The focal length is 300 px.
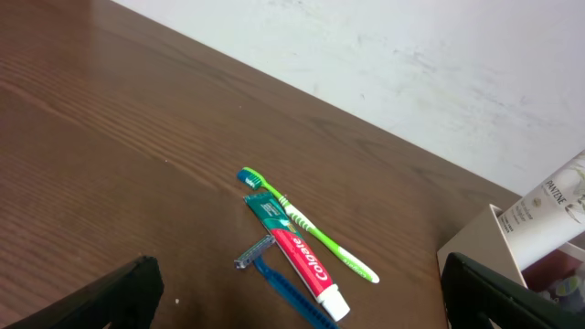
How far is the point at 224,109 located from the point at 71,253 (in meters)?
0.276

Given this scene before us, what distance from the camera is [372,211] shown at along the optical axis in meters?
0.384

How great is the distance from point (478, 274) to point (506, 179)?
2.142 feet

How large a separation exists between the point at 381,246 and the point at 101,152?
0.315 metres

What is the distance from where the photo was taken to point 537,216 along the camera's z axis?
0.856 feet

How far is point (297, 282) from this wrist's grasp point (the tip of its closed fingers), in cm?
18.1

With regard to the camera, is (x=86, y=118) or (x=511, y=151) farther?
(x=511, y=151)

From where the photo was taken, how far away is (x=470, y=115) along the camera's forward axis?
0.548 metres

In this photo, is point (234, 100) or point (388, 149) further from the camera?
point (388, 149)

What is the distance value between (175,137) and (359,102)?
36.7 cm

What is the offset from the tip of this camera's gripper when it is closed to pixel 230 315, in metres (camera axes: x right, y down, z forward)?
(-0.047, 0.079, 0.126)

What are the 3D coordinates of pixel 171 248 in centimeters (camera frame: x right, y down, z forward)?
(-10.2, 6.8, 24.5)

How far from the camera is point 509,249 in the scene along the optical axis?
261 mm

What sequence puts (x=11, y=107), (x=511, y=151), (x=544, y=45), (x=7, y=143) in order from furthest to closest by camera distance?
1. (x=511, y=151)
2. (x=544, y=45)
3. (x=11, y=107)
4. (x=7, y=143)

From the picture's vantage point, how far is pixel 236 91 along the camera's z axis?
0.492 m

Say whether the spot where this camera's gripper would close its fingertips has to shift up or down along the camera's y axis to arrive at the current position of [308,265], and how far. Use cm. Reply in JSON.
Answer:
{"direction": "down", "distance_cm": 5.3}

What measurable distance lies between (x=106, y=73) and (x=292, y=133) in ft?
0.878

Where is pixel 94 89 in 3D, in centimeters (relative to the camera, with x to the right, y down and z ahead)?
(-24.7, -9.4, 36.2)

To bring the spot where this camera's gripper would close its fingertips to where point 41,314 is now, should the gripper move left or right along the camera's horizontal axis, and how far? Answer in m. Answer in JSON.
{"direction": "left", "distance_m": 0.050}

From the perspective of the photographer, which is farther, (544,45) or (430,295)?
(544,45)

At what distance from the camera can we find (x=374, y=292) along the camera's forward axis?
28.7 centimetres

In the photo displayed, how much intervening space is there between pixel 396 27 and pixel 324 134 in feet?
0.721

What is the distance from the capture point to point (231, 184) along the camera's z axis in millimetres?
327

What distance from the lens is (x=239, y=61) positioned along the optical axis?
59.2 centimetres

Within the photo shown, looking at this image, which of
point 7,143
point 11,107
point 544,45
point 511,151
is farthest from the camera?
point 511,151

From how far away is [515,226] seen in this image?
27.5 centimetres

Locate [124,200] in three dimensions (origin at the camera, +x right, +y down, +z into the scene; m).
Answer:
(-0.151, 0.031, 0.262)
